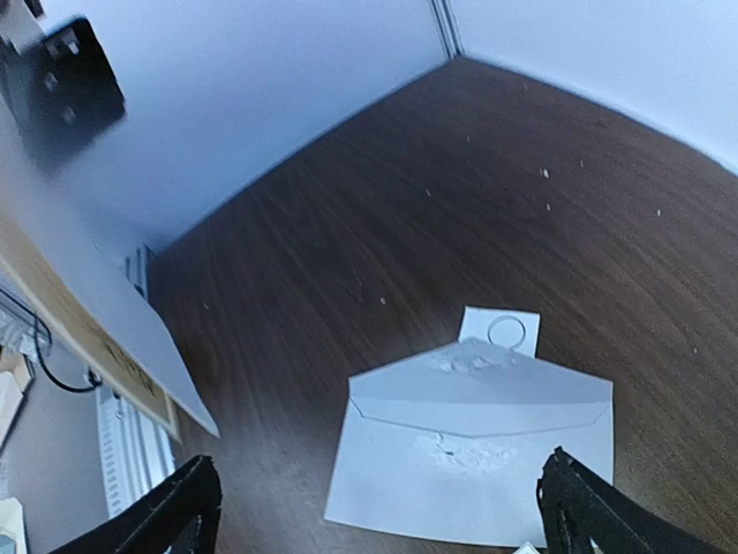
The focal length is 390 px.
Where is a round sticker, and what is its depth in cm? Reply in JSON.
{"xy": [502, 329], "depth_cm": 32.4}
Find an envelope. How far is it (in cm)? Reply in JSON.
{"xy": [473, 463], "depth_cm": 26.7}
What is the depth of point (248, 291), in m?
0.47
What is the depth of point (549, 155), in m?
0.43
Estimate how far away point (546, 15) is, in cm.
45.7
